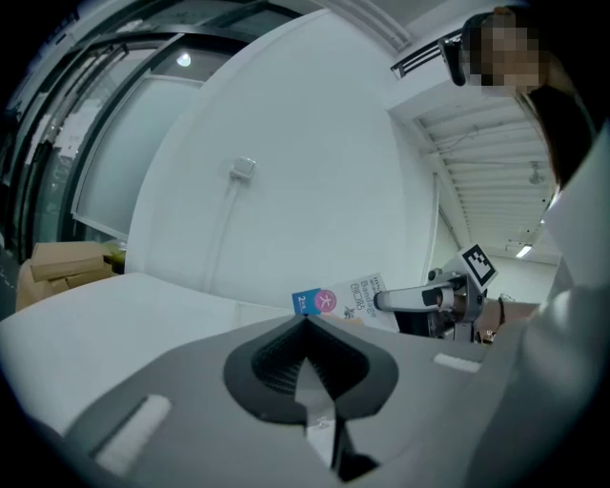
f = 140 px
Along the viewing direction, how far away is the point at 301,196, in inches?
26.2 inches
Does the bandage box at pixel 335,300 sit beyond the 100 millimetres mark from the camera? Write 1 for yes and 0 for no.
1
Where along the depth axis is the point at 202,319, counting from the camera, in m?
0.345 metres
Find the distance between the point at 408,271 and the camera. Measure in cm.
116.4 centimetres
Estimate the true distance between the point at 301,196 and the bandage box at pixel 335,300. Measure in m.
0.564 metres
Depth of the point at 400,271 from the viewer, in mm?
1093 millimetres
